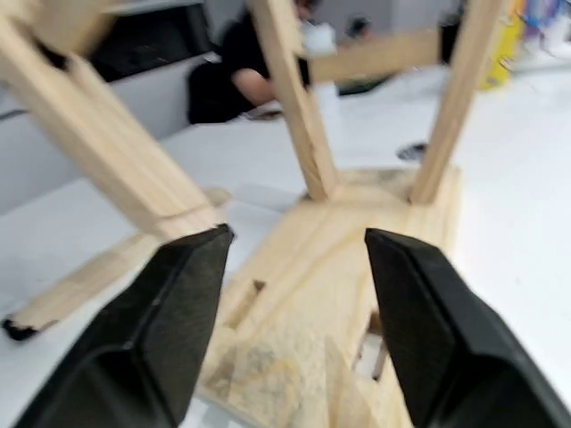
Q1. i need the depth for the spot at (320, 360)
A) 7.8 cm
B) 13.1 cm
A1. B

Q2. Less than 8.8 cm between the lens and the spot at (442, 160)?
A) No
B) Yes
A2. A

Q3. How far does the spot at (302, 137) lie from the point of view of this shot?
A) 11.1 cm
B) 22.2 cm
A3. B

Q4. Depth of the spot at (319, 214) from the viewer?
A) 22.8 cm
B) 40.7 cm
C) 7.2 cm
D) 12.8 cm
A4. A

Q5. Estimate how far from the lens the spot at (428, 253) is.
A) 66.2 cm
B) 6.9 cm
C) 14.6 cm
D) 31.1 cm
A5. B

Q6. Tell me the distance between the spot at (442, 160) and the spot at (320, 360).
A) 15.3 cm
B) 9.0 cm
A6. A

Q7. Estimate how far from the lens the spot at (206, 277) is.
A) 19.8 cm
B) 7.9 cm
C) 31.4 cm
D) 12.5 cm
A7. B

